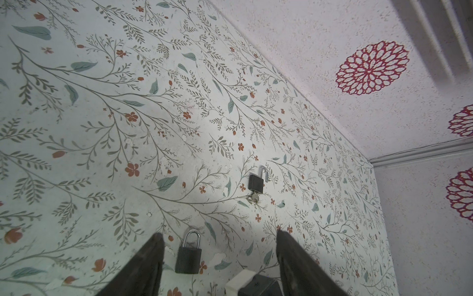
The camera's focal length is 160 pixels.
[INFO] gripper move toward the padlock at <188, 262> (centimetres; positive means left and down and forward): (+4, +14, +7)
